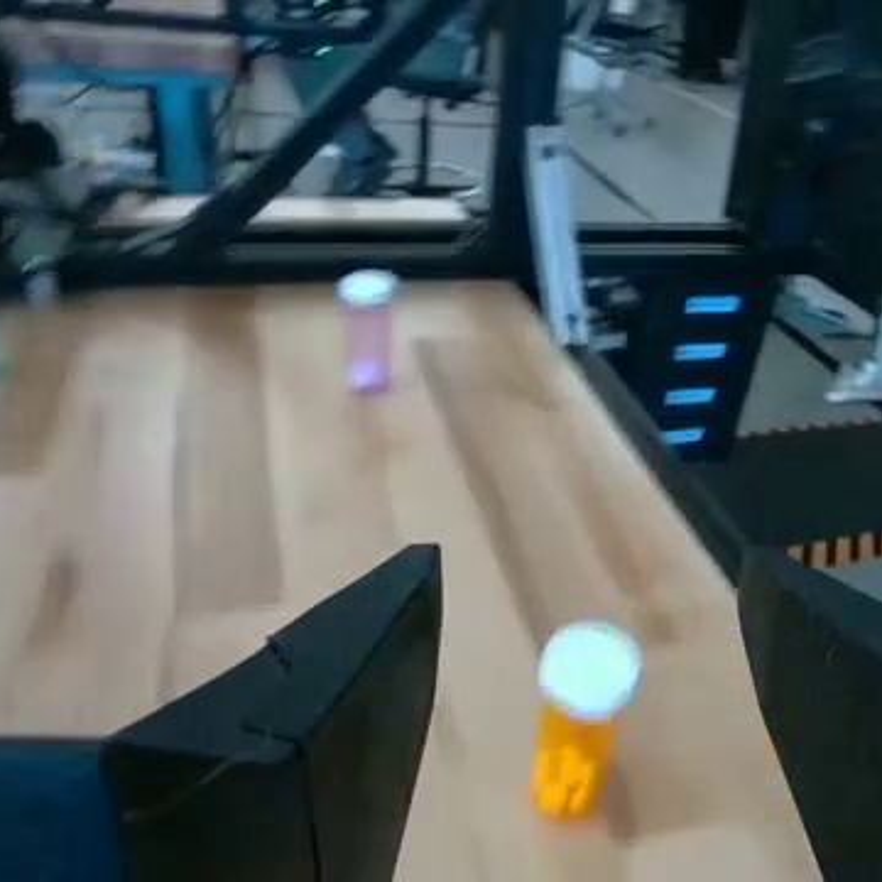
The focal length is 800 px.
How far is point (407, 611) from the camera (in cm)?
8.3
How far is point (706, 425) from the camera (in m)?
0.718
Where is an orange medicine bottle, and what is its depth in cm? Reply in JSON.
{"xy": [591, 660], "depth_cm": 22.0}
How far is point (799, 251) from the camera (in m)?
0.666
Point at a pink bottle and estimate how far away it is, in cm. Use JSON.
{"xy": [368, 290], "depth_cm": 41.3}
